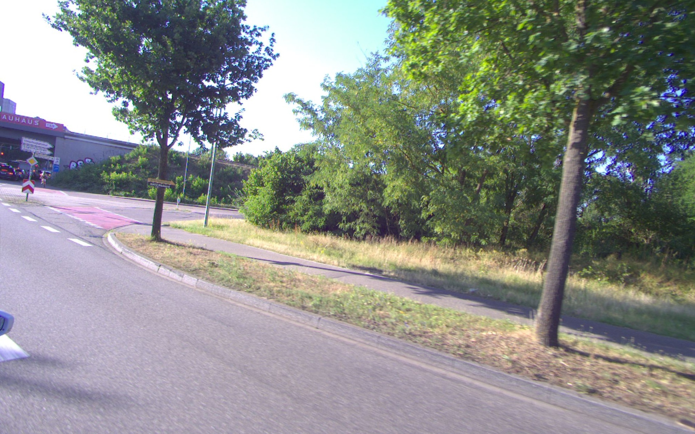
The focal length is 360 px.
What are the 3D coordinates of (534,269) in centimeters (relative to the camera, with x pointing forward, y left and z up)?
(1200, -621, -139)

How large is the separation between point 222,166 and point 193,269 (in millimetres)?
49696

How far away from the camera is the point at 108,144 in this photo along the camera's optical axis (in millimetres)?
49344

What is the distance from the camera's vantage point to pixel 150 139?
10968 mm

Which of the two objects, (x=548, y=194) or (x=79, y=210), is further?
(x=79, y=210)

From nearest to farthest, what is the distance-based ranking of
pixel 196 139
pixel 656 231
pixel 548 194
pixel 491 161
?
pixel 196 139 < pixel 491 161 < pixel 548 194 < pixel 656 231

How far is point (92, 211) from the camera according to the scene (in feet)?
72.2

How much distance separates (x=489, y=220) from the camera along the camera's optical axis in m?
14.1

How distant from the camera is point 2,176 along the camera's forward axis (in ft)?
141

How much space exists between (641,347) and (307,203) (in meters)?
16.7

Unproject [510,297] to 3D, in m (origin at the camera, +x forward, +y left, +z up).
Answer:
(8.41, -3.81, -1.60)

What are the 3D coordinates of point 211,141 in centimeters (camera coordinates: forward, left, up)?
(984, 378, 226)

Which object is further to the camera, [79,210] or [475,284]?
[79,210]

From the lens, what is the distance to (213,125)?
996 cm

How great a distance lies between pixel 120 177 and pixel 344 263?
41.6 m

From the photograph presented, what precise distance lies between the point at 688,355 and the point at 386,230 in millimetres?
16172

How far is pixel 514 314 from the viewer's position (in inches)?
278

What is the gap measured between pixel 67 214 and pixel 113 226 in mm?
4149

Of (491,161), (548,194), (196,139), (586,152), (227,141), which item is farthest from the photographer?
(548,194)

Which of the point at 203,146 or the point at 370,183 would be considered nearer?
the point at 203,146

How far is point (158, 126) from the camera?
983cm

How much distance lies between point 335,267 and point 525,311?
5.08 meters

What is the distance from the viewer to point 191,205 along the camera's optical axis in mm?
41670
